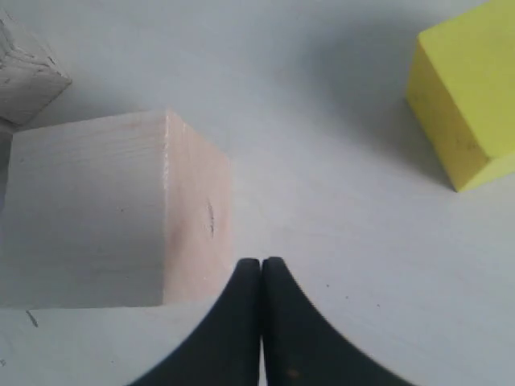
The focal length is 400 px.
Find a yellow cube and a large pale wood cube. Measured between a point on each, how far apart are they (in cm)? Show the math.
Yellow cube: pixel (462, 76), depth: about 15.7 cm
Large pale wood cube: pixel (117, 213), depth: about 15.9 cm
Gap in the image plane: about 14.6 cm
Depth gap = 15.9 - 15.7 = 0.2 cm
Straight-line distance = sqrt(gap in the image plane^2 + depth gap^2) = sqrt(14.6^2 + 0.2^2) = 14.6 cm
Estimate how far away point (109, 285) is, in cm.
15.3
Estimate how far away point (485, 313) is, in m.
0.19
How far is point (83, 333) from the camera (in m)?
0.24
